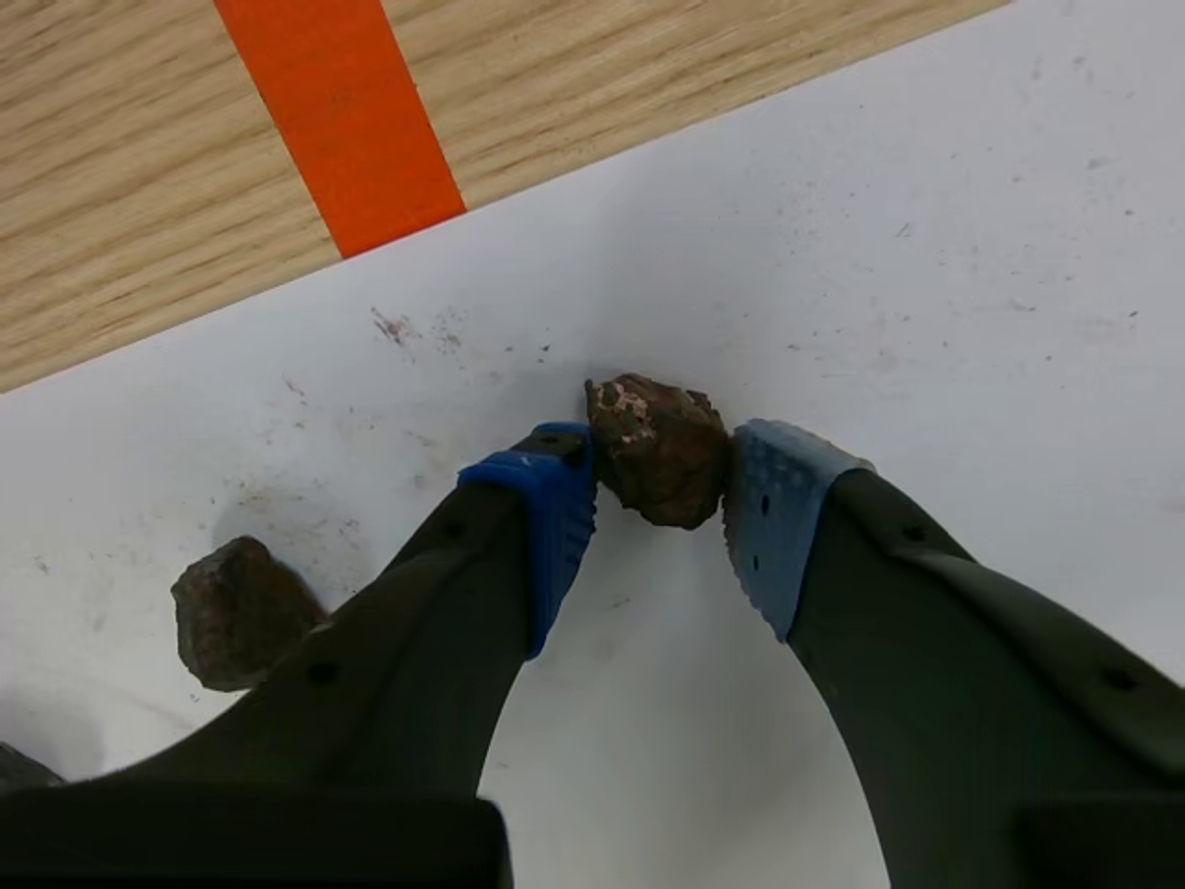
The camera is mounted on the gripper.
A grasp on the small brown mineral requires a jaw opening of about 1 in.
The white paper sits 4 in from the camera.
